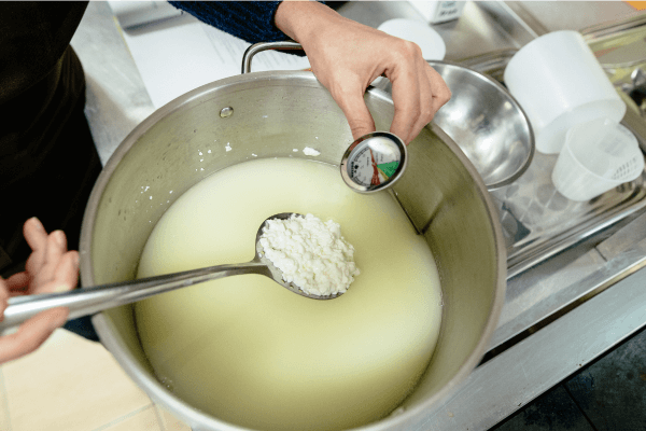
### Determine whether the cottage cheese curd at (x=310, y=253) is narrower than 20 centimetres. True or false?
True

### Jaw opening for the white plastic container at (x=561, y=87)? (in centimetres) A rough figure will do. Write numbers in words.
Eleven centimetres

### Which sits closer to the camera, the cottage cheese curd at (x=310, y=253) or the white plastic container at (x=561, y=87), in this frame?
The cottage cheese curd

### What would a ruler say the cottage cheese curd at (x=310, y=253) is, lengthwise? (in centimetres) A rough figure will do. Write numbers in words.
Nine centimetres

